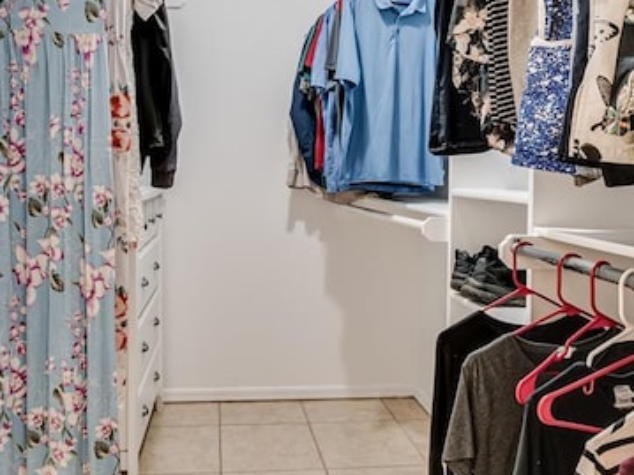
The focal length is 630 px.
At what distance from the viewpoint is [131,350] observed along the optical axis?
69.3 inches

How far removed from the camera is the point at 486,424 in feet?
3.80

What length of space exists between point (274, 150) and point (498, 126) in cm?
187

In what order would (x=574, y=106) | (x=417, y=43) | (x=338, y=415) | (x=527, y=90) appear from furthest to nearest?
(x=338, y=415)
(x=417, y=43)
(x=527, y=90)
(x=574, y=106)

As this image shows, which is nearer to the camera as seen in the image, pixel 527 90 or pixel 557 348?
pixel 527 90

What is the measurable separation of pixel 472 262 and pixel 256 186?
1.37m

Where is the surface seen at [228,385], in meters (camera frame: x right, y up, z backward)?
(-0.42, -0.69, -3.00)

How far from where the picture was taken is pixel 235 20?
2822 mm

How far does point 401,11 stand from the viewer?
2149mm

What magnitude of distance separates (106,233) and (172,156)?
69 centimetres

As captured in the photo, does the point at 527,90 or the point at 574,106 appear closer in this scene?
the point at 574,106

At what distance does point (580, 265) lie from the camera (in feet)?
3.60

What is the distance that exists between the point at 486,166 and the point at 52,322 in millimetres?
1296

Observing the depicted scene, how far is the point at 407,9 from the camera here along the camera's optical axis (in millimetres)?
2139

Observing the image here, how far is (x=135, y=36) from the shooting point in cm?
182

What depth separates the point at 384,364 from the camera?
3121 millimetres

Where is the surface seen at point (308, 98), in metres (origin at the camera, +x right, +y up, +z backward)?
(-0.04, 0.58, -2.55)

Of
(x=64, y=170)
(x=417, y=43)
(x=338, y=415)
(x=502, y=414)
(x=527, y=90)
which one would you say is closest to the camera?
(x=527, y=90)

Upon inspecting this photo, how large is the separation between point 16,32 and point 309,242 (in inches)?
72.4

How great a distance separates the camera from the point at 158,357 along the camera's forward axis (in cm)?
266

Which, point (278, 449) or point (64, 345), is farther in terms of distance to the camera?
point (278, 449)

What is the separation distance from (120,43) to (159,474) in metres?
1.53

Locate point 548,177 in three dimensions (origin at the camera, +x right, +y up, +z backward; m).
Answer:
(0.46, 0.13, -1.33)
